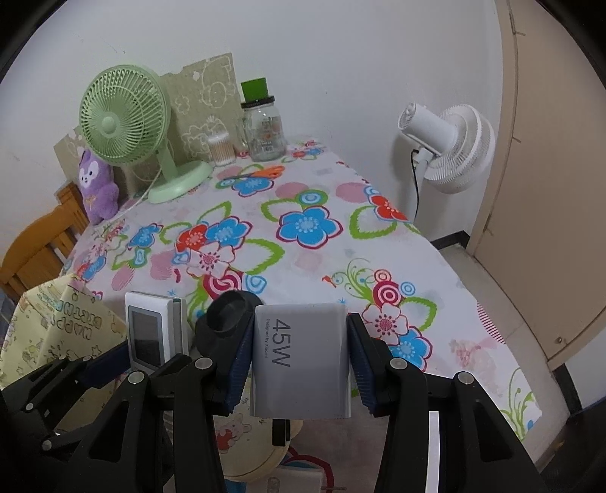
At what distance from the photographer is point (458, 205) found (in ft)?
3.115

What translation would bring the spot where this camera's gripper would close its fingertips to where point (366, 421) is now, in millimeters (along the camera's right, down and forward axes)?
(45, 77, 2)

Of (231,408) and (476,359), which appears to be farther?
(476,359)

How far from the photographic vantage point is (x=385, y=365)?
7.6cm

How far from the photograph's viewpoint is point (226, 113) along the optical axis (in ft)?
1.608

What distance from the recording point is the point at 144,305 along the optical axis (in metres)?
0.118

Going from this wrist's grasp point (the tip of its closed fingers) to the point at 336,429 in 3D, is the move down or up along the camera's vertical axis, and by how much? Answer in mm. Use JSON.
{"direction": "down", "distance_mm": 82}

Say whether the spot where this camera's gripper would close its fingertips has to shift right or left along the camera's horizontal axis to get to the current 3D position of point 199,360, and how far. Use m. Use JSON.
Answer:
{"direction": "left", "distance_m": 0.039}

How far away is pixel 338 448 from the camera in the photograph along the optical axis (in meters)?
0.120

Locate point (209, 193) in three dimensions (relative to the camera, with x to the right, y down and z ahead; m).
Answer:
(-0.174, -0.126, 0.406)

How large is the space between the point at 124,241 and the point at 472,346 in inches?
21.03

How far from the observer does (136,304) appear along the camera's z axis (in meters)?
0.120

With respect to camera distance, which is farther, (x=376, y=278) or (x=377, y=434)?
(x=376, y=278)

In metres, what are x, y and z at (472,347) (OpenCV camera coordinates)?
(0.147, 0.075, 0.149)

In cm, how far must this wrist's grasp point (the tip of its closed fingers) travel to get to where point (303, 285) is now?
9.8

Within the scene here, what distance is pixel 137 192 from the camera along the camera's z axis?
53.0 cm

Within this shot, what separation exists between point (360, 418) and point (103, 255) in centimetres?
48.6

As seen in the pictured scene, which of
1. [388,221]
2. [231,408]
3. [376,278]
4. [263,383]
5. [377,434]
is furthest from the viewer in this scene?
[388,221]

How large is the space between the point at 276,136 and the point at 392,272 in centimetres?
38.0

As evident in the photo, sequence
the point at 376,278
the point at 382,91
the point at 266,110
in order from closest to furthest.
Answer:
the point at 376,278 → the point at 266,110 → the point at 382,91

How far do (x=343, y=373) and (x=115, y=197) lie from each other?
65.1 centimetres

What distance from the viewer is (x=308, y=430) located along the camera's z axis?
0.133m

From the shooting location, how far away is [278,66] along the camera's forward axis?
1.428ft

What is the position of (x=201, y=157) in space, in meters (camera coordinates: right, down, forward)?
(-0.271, -0.278, 0.550)

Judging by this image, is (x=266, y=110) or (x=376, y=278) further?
(x=266, y=110)

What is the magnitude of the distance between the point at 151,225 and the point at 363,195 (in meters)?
0.371

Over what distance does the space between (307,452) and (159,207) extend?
0.488m
